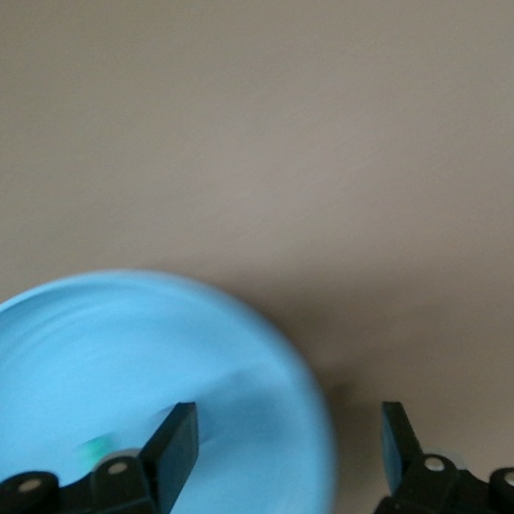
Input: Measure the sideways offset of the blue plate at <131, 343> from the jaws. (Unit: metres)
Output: 0.083 metres left.
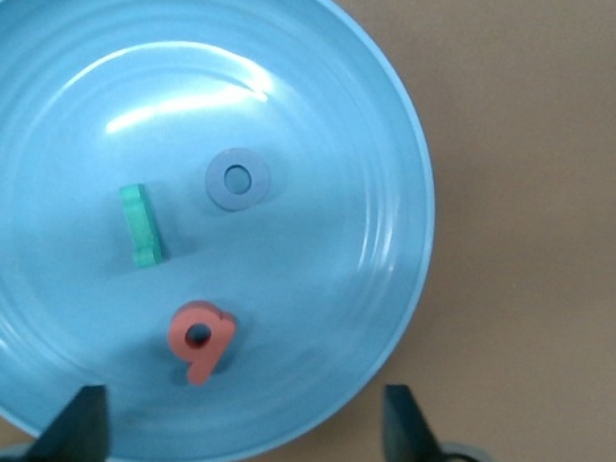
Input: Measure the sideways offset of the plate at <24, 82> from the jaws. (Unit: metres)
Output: 0.084 metres left.
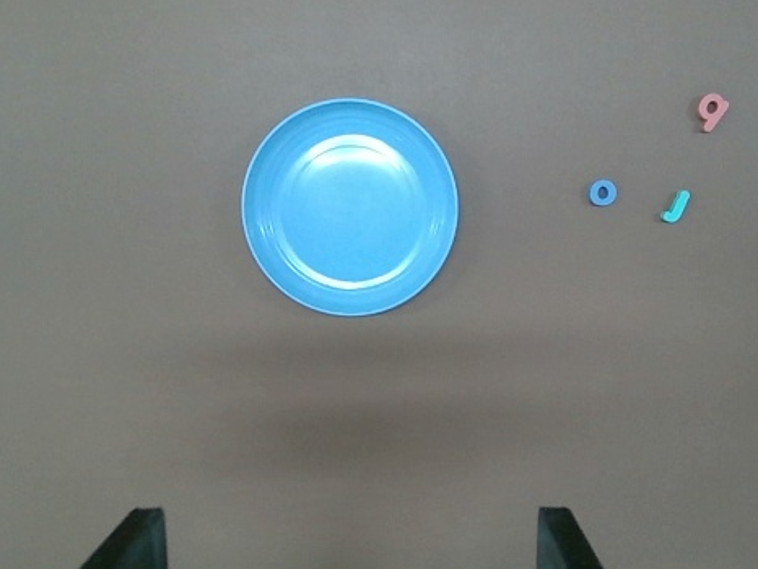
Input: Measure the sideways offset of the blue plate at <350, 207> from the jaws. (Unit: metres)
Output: 0.031 metres left.
